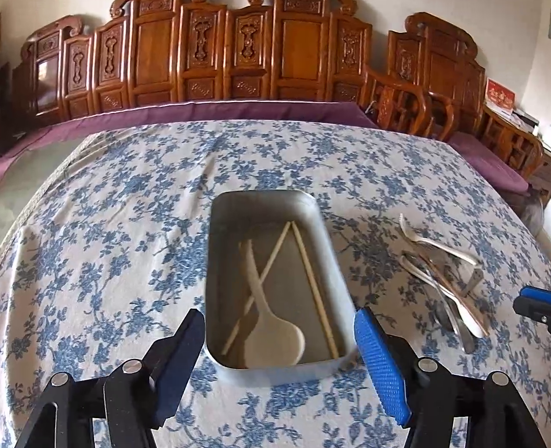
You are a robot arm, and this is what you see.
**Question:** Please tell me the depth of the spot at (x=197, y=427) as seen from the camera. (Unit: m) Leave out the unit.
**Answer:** 0.169

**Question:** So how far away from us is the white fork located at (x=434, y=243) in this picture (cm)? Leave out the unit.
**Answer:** 34.7

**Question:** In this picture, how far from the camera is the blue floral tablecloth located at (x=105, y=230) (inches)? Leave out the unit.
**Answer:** 13.0

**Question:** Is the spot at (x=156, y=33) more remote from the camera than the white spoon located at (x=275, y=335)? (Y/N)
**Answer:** Y

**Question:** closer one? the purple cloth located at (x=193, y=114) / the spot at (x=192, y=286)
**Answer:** spot at (x=192, y=286)

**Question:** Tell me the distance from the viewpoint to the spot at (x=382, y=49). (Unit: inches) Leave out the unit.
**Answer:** 43.8

